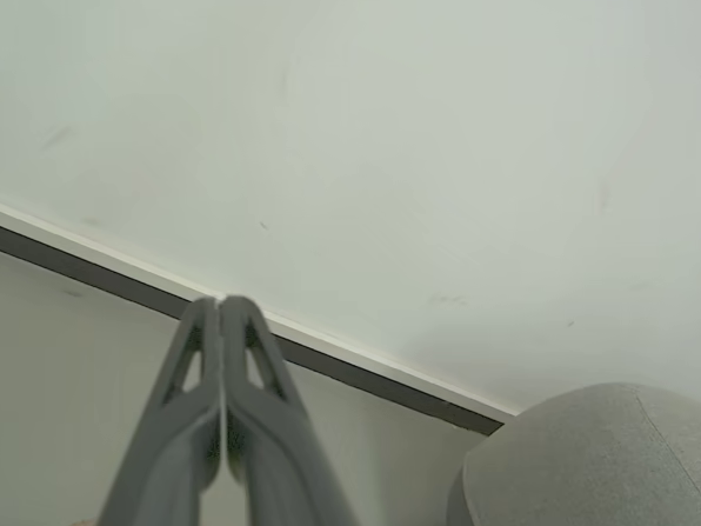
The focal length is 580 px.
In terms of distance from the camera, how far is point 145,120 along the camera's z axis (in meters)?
0.63

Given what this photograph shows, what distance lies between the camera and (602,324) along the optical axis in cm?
94.0

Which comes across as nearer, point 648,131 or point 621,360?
point 648,131

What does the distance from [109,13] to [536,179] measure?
53.5cm

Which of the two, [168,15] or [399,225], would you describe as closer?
[168,15]

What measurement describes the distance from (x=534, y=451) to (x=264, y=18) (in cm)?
54.8

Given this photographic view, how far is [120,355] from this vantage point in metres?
0.69

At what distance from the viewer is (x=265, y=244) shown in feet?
2.49

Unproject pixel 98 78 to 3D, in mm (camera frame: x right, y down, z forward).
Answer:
(-273, -206, 589)

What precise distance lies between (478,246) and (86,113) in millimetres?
526

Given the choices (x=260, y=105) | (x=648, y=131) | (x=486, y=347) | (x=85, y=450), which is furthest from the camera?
(x=486, y=347)

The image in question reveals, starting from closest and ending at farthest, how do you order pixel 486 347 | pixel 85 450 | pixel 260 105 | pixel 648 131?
pixel 85 450, pixel 260 105, pixel 648 131, pixel 486 347

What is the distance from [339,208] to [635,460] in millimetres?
402

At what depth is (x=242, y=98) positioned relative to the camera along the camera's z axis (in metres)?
0.64

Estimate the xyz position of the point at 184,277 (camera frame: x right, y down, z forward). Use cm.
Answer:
(-22.6, 1.9, 76.7)

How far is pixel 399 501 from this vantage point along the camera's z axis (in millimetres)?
808

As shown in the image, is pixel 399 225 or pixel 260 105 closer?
pixel 260 105

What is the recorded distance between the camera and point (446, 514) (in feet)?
2.50

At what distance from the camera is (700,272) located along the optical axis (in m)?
0.90

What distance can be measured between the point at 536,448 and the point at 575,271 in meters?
0.28

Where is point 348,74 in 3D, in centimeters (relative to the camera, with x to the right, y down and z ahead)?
(-0.3, -20.5, 64.4)

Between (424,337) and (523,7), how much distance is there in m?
0.46

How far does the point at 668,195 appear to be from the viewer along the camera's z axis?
0.81 m
